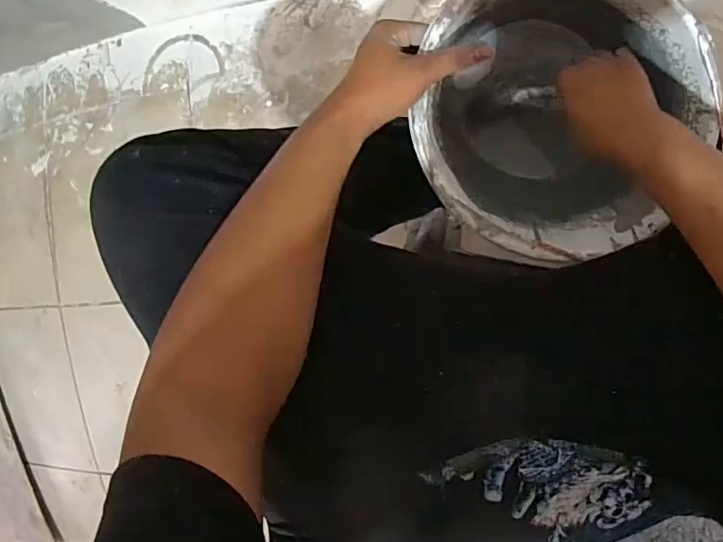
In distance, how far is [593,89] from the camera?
44.5 cm

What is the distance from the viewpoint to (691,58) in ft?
1.481

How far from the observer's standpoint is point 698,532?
0.228m

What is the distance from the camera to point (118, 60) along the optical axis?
106.1cm

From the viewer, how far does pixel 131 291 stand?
0.491 meters

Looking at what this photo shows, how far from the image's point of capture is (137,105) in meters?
1.065

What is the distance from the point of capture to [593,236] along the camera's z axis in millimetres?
511

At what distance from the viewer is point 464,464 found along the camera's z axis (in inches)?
13.93
